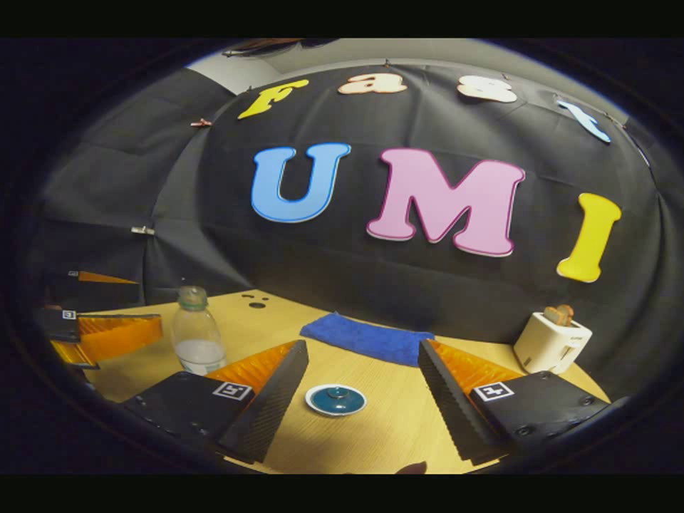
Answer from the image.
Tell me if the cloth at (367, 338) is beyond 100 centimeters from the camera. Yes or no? no
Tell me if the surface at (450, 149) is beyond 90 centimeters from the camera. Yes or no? no
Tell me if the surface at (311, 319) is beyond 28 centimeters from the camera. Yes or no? yes
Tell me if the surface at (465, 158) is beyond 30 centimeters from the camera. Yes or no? yes
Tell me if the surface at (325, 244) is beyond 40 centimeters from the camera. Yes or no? yes
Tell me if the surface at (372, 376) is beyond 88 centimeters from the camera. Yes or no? no
